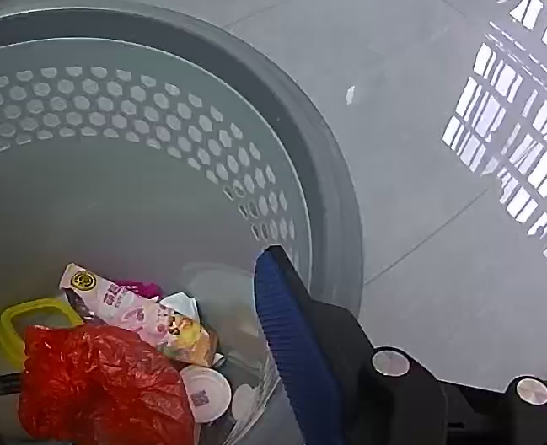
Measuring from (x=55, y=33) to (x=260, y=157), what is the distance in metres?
0.125

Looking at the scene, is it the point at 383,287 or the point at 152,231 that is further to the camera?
the point at 383,287

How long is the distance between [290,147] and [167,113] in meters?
0.095

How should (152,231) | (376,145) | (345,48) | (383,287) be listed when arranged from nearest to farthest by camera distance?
(152,231), (383,287), (376,145), (345,48)

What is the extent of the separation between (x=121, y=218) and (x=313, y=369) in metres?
0.281

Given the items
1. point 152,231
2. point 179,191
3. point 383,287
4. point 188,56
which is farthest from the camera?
point 383,287

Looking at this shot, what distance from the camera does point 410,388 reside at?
80mm

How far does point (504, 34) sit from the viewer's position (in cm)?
134.5

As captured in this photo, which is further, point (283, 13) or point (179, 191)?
point (283, 13)

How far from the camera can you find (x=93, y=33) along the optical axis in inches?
9.33

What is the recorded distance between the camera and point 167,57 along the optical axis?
0.783ft

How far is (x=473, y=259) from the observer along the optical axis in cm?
98.2

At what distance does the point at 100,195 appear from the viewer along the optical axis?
0.327 m

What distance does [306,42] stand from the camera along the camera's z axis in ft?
4.080

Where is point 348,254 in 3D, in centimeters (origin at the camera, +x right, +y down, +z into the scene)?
(2.4, 1.0, 16.6)

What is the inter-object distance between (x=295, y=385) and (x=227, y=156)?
178 mm

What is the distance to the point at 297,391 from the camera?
95mm

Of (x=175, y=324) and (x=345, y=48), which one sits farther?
(x=345, y=48)

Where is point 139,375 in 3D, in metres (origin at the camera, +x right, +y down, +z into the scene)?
(-0.078, 0.096, 0.305)

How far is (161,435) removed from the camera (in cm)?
29.3

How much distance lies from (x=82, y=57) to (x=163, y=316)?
0.659 ft

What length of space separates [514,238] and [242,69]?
96.6cm

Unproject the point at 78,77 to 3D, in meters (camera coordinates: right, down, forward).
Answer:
(-0.104, -0.079, 0.259)
